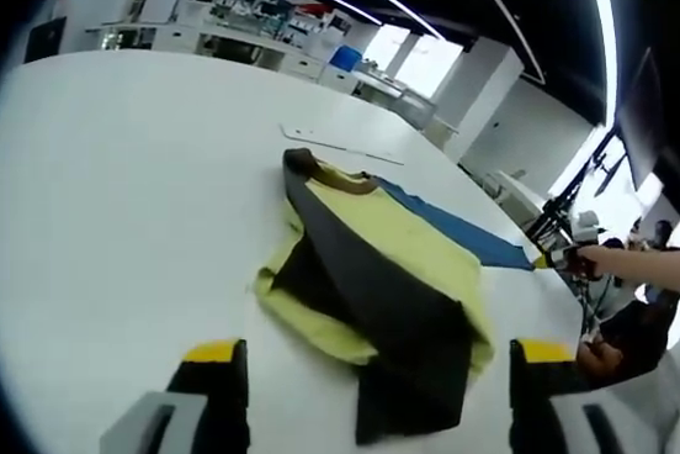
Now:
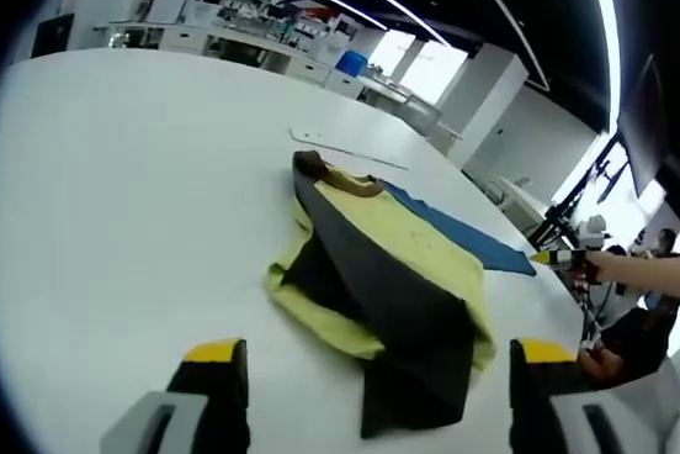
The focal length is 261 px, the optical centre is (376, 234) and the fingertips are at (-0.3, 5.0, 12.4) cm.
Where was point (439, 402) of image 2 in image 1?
[436, 406]
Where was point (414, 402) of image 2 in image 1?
[410, 408]
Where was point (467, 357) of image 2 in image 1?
[464, 359]
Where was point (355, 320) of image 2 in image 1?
[348, 324]
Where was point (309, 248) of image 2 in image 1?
[300, 250]
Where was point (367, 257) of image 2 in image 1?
[360, 258]
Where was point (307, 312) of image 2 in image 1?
[298, 317]
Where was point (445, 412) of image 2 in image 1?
[442, 416]
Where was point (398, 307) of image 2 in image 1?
[392, 310]
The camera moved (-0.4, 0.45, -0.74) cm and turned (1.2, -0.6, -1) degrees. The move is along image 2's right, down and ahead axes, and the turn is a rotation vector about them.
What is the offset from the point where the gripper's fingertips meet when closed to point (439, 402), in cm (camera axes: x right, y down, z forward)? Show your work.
Match in image 1: (436, 406)
Lens distortion: too large to triangulate
Depth by eye: about 15.1 cm
Right of the camera: about 4.5 cm
Down from the camera: about 11.8 cm
Offset = (right, down, depth) - fingertips = (4.5, 11.8, 15.1) - (-0.3, 5.0, 12.4) = (4.8, 6.8, 2.7) cm
Would the fingertips close on that exact spot? no
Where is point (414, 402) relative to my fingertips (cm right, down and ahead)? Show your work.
Match in image 1: (410, 408)
Lens distortion: too large to triangulate
Depth by eye: about 15.6 cm
Right of the camera: about 2.7 cm
Down from the camera: about 12.0 cm
Offset = (right, down, depth) - fingertips = (2.7, 12.0, 15.6) - (-0.3, 5.0, 12.4) = (3.0, 7.0, 3.2) cm
Would the fingertips close on that exact spot? no
